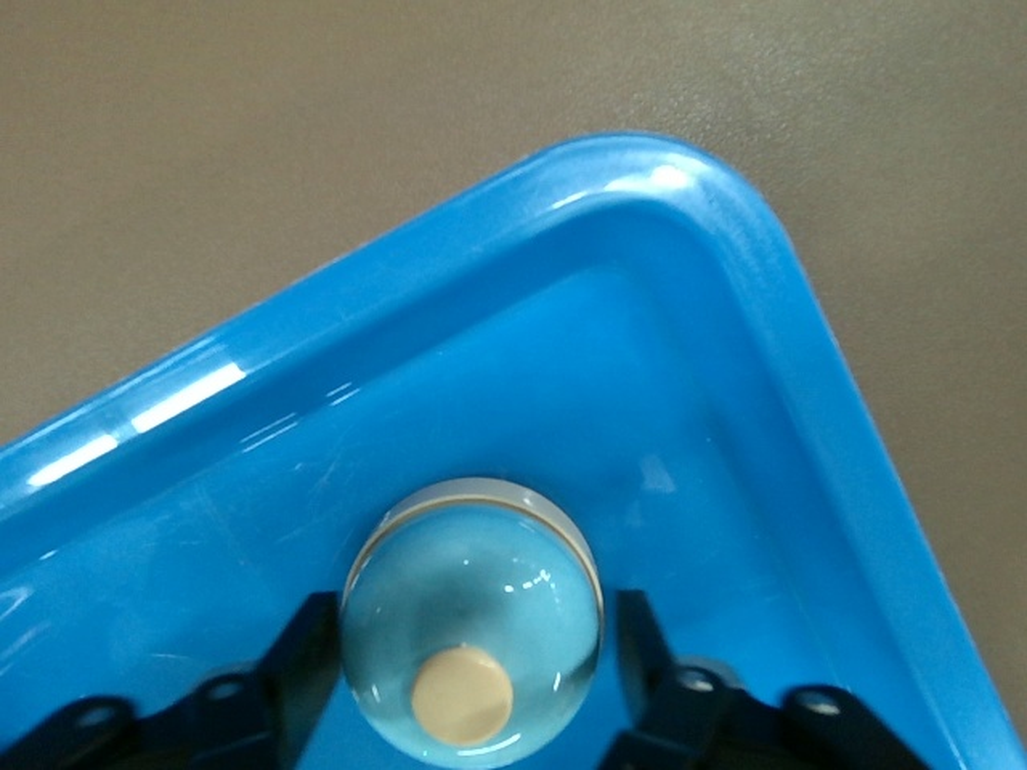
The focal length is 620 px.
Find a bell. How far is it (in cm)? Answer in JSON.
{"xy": [472, 624], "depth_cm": 12.5}
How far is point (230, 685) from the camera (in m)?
0.110
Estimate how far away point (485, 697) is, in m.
0.123
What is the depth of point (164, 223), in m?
0.154
